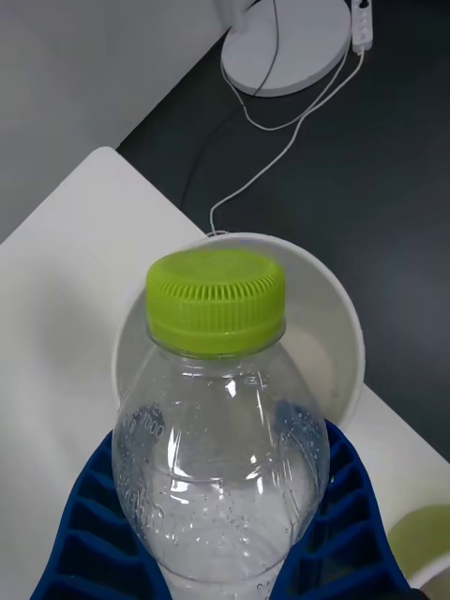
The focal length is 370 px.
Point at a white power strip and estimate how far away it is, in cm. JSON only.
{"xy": [364, 23], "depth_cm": 150.5}
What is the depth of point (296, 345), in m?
0.503
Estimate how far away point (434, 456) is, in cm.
41.8
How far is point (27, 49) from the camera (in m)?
1.273
